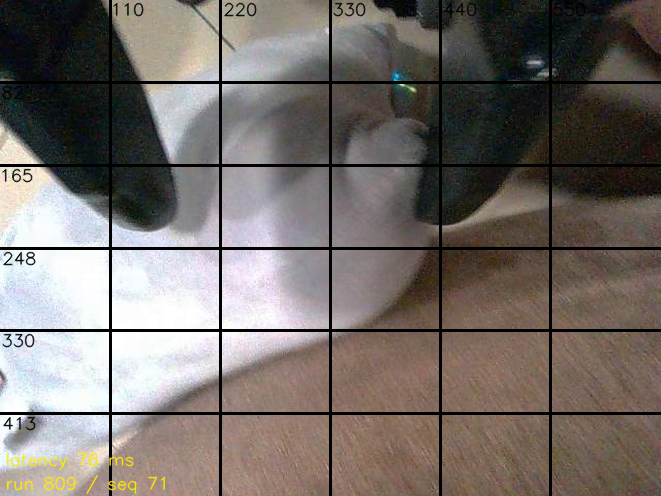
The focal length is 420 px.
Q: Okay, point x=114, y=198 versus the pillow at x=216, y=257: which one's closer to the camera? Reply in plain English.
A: Point x=114, y=198, I think.
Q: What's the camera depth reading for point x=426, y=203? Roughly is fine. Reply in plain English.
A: Roughly 89 mm.
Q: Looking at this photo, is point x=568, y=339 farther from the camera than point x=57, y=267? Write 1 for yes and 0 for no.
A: 0
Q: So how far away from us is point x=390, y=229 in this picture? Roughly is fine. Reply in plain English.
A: The depth is 105 mm.
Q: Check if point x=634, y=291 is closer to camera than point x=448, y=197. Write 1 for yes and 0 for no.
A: 0
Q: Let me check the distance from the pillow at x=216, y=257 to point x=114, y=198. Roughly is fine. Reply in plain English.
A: Straight line: 37 mm.
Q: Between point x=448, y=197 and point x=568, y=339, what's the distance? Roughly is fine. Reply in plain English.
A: Straight line: 54 mm.
